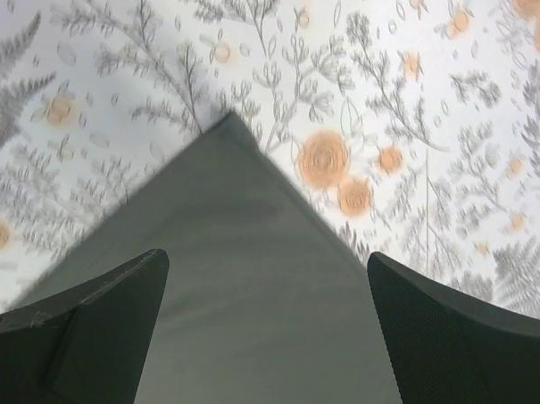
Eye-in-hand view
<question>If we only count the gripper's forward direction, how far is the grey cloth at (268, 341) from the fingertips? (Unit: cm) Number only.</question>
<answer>2.1</answer>
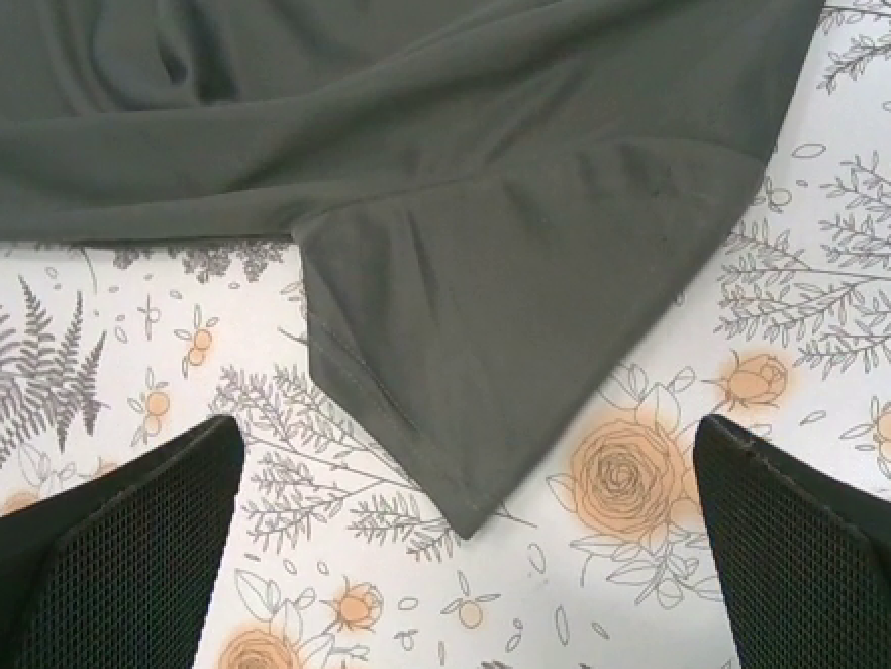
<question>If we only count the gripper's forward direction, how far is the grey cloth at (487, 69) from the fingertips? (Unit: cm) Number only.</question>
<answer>20.5</answer>
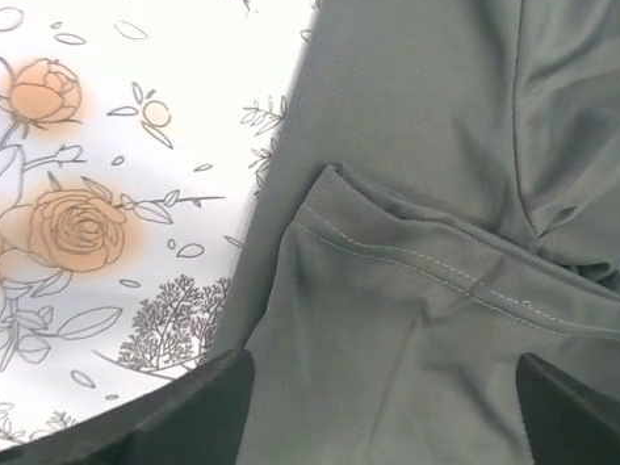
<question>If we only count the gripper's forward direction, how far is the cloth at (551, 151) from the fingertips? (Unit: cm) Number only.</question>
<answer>9.0</answer>
